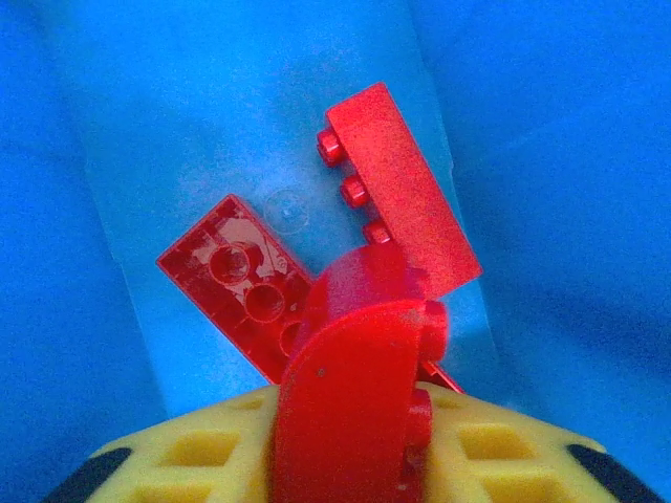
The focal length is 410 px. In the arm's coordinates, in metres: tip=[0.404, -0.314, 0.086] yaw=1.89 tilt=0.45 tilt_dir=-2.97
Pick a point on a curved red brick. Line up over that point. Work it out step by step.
Curved red brick: pixel (346, 388)
Spot straight below the gripper: (346, 406)
Offset right in the picture: about -0.002 m
Offset up in the picture: about 0.014 m
Picture right, in the arm's axes = (cos(yaw), sin(yaw)) = (cos(1.89), sin(1.89)) = (-0.314, 0.949)
Picture up, in the arm's axes = (-sin(yaw), cos(yaw)) = (-0.949, -0.314)
Move = offset right * picture right + offset up * picture up = -0.002 * (-0.314, 0.949) + 0.014 * (-0.949, -0.314) = (-0.013, -0.006) m
Target = tip + move = (0.404, -0.314) + (-0.013, -0.006) = (0.391, -0.320) m
Length of the move = sqrt((-0.013)^2 + (-0.006)^2) = 0.014 m
Already lined up (within 0.02 m)? 0.014 < 0.02, so yes
